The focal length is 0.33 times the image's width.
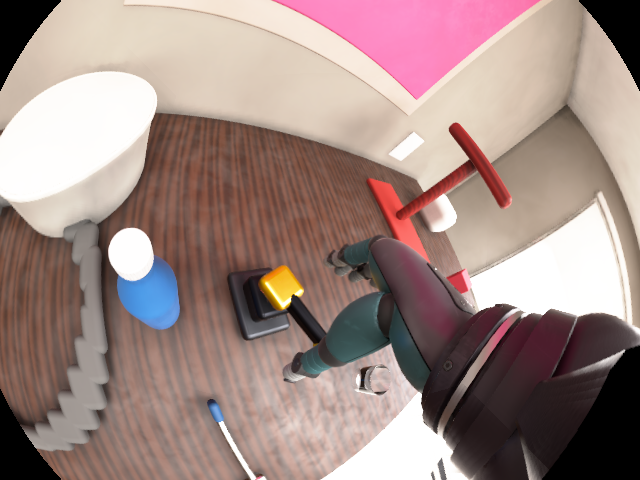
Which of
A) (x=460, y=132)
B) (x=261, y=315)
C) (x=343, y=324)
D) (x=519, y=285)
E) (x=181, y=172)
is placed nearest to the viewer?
(x=343, y=324)

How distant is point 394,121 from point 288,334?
2.880 ft

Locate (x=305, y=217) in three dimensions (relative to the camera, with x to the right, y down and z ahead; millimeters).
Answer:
(-37, -57, 533)

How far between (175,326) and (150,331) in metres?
0.044

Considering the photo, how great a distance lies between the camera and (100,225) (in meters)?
0.229

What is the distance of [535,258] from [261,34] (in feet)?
7.604

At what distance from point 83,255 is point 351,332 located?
0.375 meters

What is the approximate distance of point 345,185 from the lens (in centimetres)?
72.2

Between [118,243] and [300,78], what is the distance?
61.7 cm

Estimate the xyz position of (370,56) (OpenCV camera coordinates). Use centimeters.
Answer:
(15.0, -54.7, 45.4)

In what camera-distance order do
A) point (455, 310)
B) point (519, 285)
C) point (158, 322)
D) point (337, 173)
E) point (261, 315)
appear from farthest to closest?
point (519, 285) → point (337, 173) → point (261, 315) → point (158, 322) → point (455, 310)

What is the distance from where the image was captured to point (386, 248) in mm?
119

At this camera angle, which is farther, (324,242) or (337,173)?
(337,173)

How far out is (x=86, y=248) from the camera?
7.05 inches

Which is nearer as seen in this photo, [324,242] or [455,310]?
[455,310]

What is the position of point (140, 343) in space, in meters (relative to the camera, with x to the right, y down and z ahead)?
(-0.267, 0.154, 0.209)

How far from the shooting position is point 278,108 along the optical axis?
1.867ft

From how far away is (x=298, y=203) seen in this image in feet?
1.779

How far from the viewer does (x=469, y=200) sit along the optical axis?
5.665 ft

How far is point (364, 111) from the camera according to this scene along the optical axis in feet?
2.243

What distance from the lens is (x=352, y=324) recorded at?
96mm

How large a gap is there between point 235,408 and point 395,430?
190.5 centimetres

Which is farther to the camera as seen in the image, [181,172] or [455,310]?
[181,172]
